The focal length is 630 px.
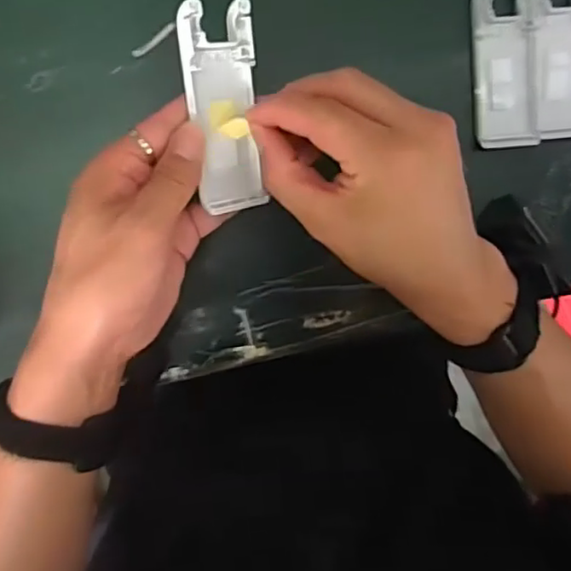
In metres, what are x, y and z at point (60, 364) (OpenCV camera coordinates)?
(-0.107, 0.037, 0.295)

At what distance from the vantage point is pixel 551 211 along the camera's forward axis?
455 millimetres

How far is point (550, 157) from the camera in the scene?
446 mm

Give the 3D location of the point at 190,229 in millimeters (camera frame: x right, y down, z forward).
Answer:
(-52, -31, 340)

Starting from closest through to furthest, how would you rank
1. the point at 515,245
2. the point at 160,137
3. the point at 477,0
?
the point at 160,137, the point at 515,245, the point at 477,0

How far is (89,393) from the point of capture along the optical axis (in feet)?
1.03

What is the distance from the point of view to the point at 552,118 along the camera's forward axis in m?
0.44

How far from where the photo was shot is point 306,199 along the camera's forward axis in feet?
1.01

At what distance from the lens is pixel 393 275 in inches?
12.55

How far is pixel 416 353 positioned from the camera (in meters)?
0.43

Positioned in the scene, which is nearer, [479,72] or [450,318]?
[450,318]

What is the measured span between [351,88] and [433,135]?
45 millimetres

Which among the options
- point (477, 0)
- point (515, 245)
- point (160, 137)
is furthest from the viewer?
point (477, 0)

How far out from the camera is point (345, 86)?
29.4 centimetres

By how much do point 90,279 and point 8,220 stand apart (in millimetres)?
192

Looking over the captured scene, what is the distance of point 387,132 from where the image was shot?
0.28m

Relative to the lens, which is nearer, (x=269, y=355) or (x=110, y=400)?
(x=110, y=400)

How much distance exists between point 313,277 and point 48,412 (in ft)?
0.70

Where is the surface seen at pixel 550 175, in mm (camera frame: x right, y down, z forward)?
(186, -78, 451)

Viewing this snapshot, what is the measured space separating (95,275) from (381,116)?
0.15 m

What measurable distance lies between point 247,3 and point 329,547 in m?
0.30

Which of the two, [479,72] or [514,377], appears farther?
[479,72]
